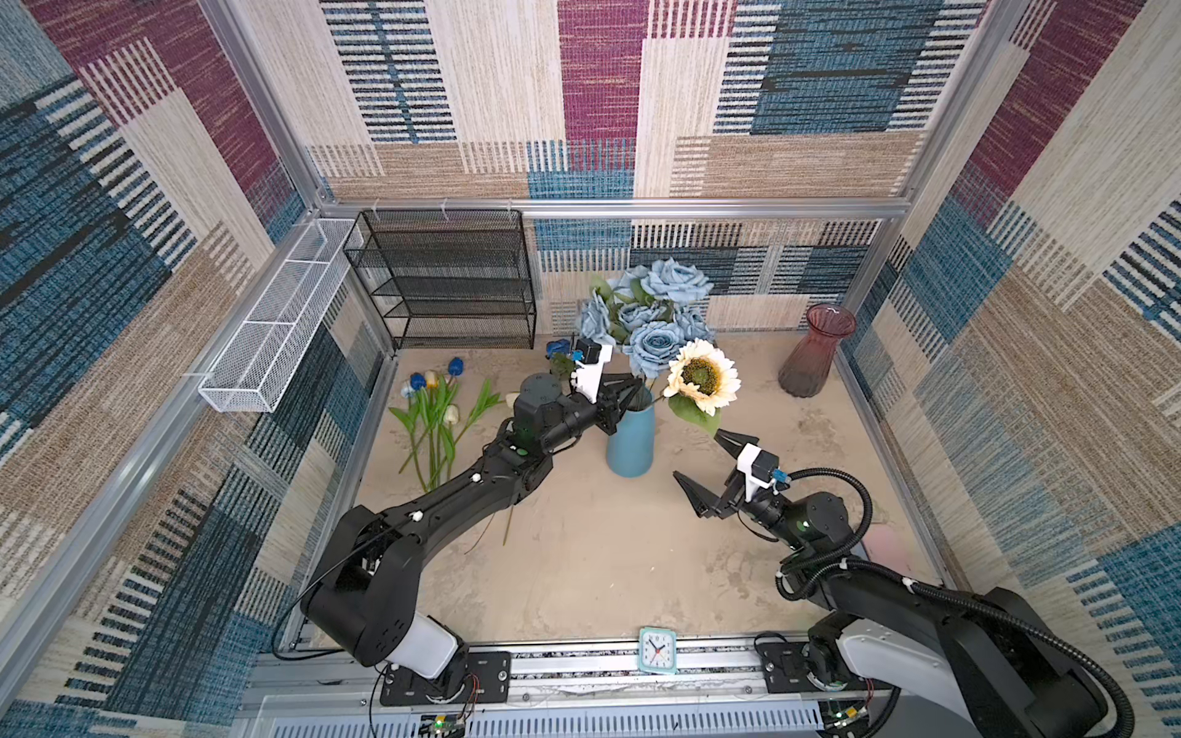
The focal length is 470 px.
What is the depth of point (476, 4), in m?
0.711
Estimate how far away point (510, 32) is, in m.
0.740
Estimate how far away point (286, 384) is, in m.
0.700
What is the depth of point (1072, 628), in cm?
66.6
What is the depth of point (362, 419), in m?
1.130
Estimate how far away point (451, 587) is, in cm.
83.7
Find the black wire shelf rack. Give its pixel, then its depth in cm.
(435, 278), 112.2 cm
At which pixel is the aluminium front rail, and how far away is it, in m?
(662, 685), 0.742 m
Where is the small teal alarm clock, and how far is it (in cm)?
(657, 647), 75.8 cm
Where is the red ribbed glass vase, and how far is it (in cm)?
(804, 370), 105.0 cm
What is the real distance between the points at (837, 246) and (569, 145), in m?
0.663
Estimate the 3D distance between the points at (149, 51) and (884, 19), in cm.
106.3
